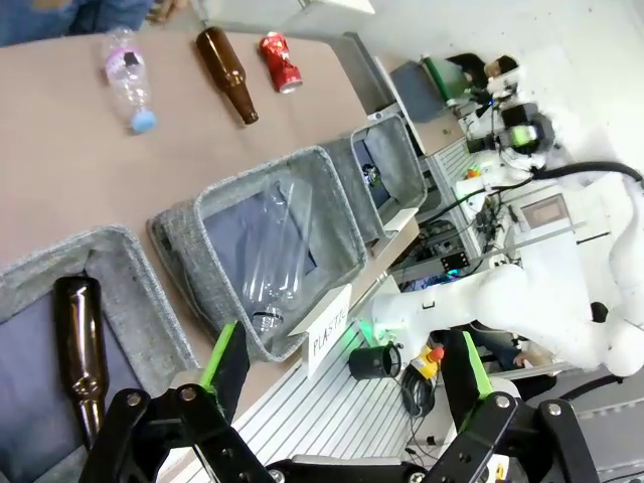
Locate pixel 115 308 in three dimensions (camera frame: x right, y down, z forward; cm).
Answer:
(-21.8, 4.9, 32.4)

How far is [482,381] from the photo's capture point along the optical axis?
4.09 inches

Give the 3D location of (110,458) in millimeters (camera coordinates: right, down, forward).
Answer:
(-54, 48, 68)

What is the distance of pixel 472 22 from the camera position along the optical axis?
1.858 metres

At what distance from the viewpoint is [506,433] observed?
0.087 meters

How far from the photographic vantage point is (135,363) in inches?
13.21

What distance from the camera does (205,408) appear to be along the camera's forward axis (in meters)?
0.090

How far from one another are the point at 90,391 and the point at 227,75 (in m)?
0.498

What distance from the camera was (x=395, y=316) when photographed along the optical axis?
828mm

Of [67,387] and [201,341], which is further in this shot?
[201,341]

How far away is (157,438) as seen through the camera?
0.089m

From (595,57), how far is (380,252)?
211.6 cm

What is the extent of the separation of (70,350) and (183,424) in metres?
0.279

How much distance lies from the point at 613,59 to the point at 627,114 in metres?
0.353

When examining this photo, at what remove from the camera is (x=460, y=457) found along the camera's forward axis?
0.074m

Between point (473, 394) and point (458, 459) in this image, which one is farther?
point (473, 394)

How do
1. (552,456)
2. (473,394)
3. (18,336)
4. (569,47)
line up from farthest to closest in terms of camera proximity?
(569,47)
(18,336)
(473,394)
(552,456)
